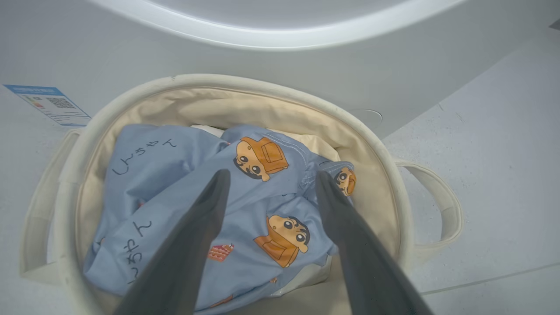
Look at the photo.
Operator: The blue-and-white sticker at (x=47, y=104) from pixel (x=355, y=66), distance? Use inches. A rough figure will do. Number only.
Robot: 17
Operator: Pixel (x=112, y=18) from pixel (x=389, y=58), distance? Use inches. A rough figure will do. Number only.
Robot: 11
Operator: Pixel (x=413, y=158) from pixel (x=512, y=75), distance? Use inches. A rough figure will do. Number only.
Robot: 25
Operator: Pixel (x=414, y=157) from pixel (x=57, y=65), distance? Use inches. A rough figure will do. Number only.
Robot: 25
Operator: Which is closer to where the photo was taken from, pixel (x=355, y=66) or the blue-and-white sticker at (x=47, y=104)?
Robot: pixel (x=355, y=66)
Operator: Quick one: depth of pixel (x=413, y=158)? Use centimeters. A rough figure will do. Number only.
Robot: 51
